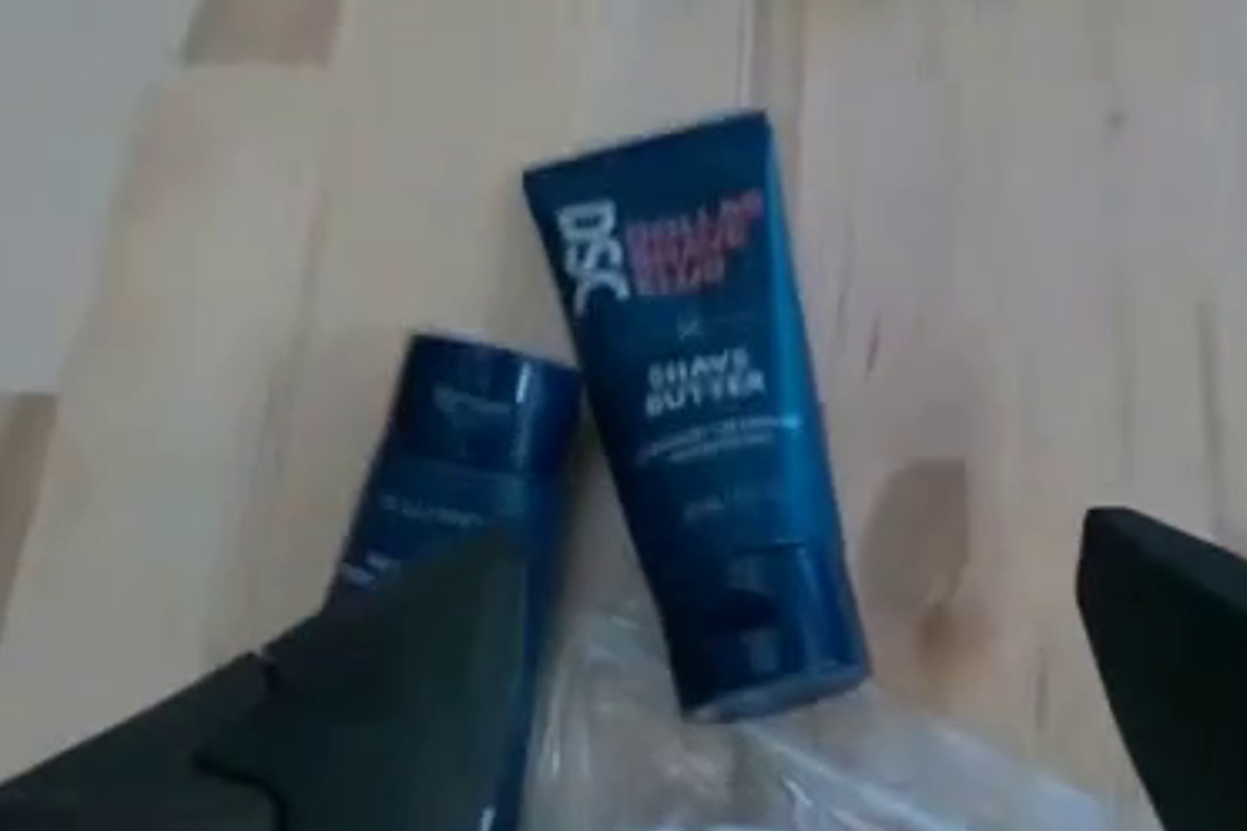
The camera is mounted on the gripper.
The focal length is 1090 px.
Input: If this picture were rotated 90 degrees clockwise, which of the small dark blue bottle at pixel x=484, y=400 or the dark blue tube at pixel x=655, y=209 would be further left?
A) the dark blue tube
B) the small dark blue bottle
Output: B
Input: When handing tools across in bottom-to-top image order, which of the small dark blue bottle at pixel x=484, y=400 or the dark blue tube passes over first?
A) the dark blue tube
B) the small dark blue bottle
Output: B
